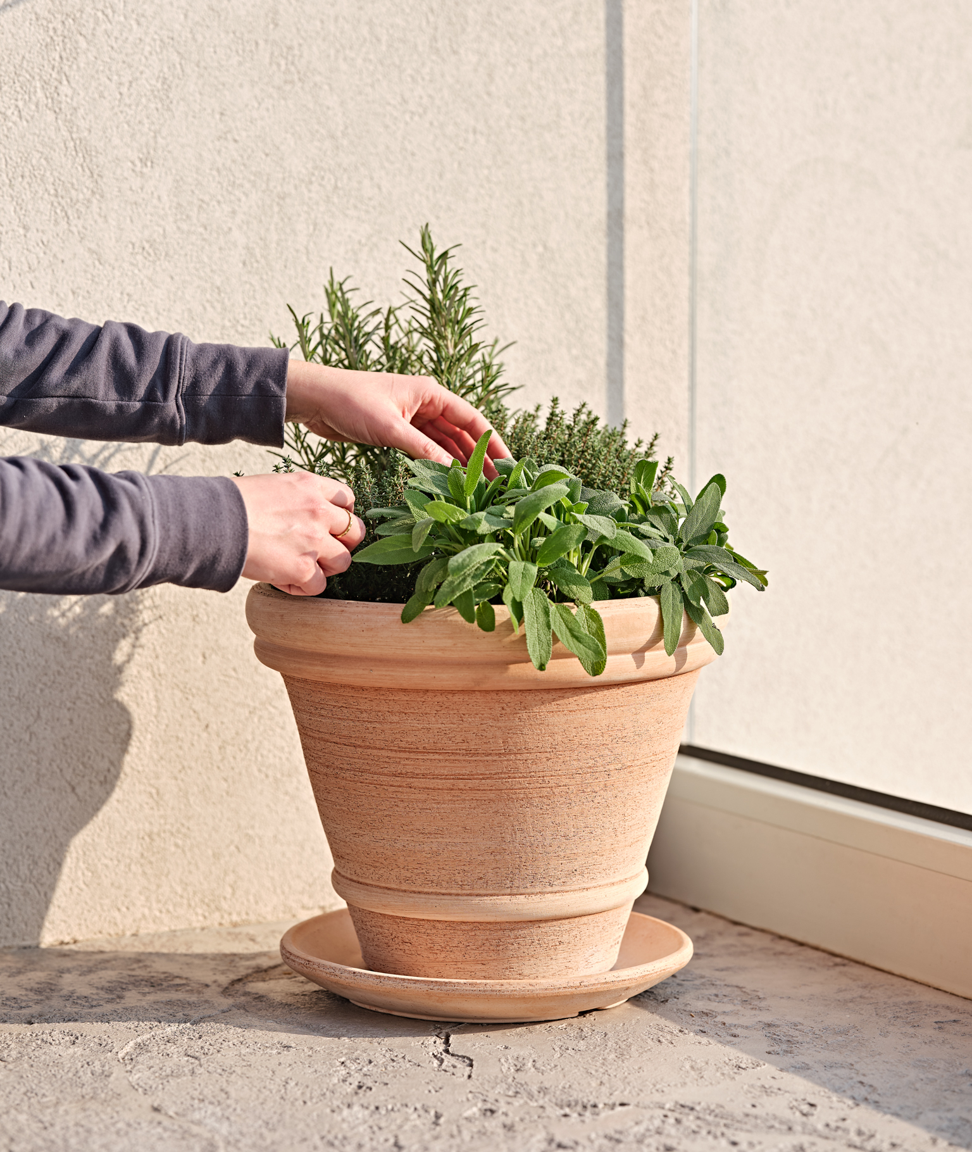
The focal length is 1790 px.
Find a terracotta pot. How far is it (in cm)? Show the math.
Position in the image: (481, 778)
Endpoints: (247, 612), (640, 892)
Apparent size = sqrt((640 - 247)^2 + (892 - 612)^2) = 483 px
Actual size ≈ 36.4 cm
Depth = focal length * actual size / apparent size = 1790 * 36.4 / 483 = 134.9 cm
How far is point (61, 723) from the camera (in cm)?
162.8
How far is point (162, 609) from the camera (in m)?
1.667
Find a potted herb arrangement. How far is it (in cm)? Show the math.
Position in the image: (495, 696)
Endpoints: (449, 252), (484, 1018)
Apparent size = sqrt((484 - 449)^2 + (1018 - 252)^2) = 767 px
Actual size ≈ 57.8 cm
Depth = focal length * actual size / apparent size = 1790 * 57.8 / 767 = 134.9 cm
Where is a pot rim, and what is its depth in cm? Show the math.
Position in the image: (454, 646)
Endpoints: (257, 636), (713, 657)
Apparent size = sqrt((713 - 257)^2 + (657 - 636)^2) = 456 px
Actual size ≈ 33.5 cm
Depth = focal length * actual size / apparent size = 1790 * 33.5 / 456 = 131.5 cm
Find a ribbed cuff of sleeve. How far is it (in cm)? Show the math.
Position in the image: (197, 532)
Endpoints: (192, 476), (202, 587)
Apparent size = sqrt((202 - 192)^2 + (587 - 476)^2) = 111 px
Actual size ≈ 7.8 cm
Depth = focal length * actual size / apparent size = 1790 * 7.8 / 111 = 125.8 cm
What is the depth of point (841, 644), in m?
1.752
